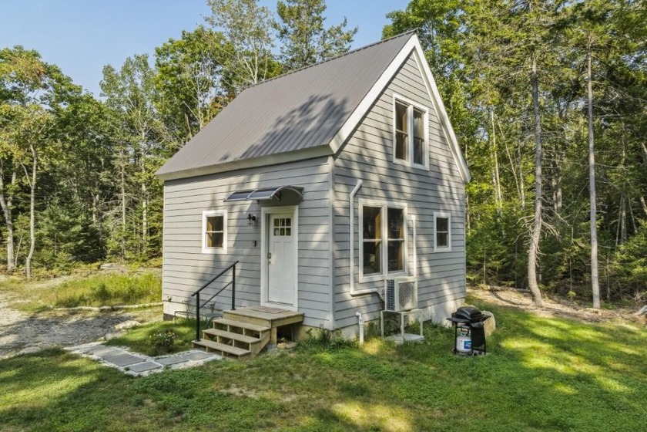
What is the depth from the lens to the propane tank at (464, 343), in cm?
655.9
